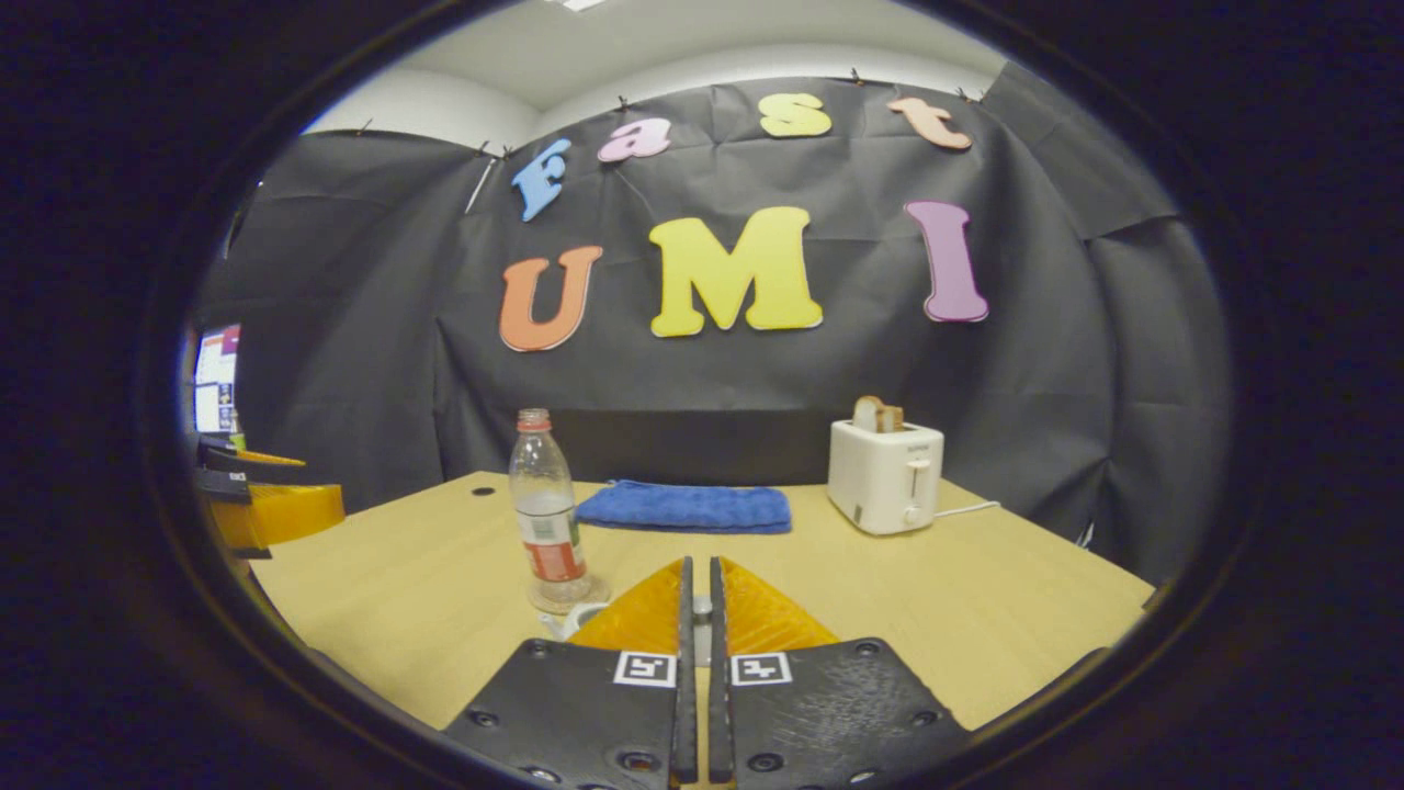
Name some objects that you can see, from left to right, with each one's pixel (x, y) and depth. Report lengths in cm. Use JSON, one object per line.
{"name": "orange letter U", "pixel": [519, 331], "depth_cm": 81.4}
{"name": "clear plastic bottle", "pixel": [541, 488], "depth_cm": 28.6}
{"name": "blue towel", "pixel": [624, 504], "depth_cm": 57.1}
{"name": "yellow letter M", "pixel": [768, 254], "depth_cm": 67.5}
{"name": "white toaster", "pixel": [885, 483], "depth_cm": 43.4}

